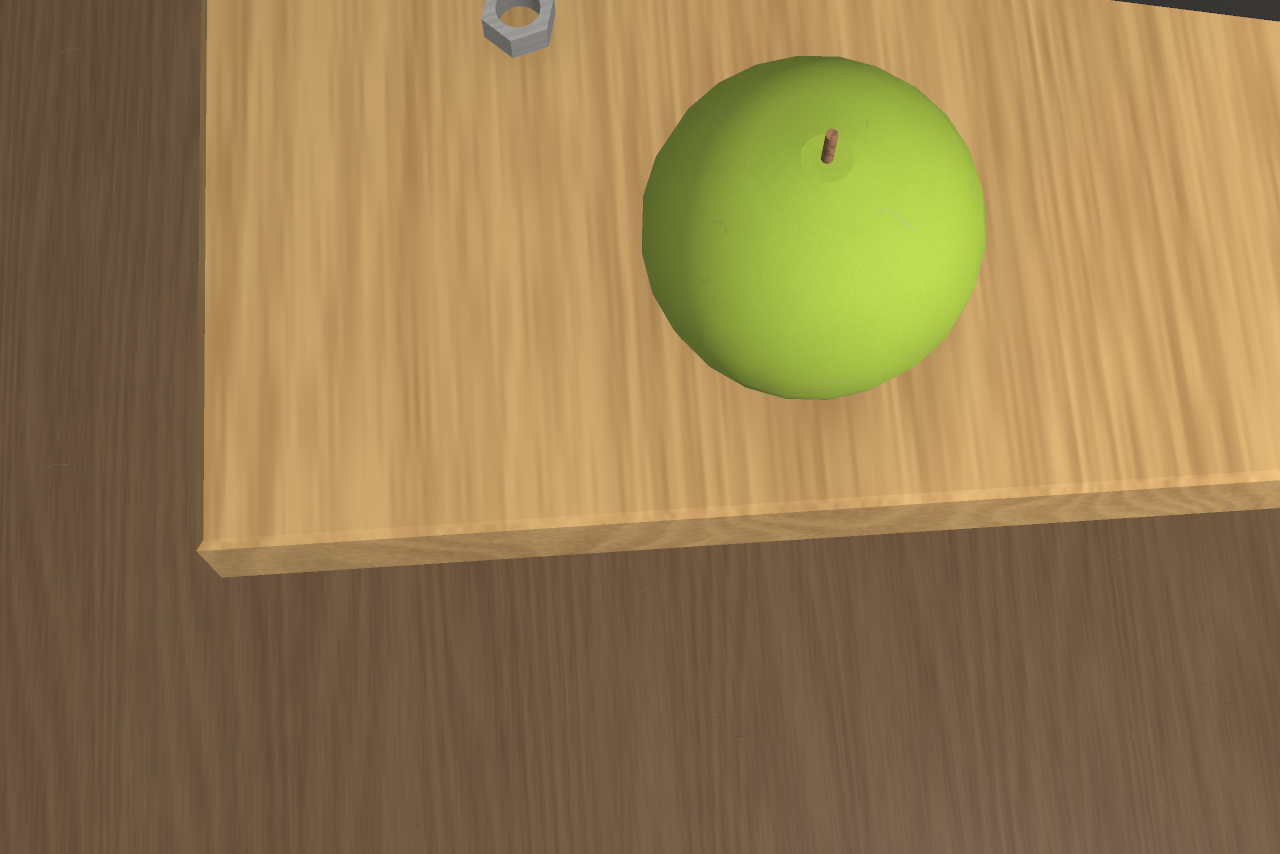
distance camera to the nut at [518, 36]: 436 millimeters
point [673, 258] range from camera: 374 millimeters
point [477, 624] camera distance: 1202 millimeters
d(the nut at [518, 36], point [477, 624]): 802 millimeters
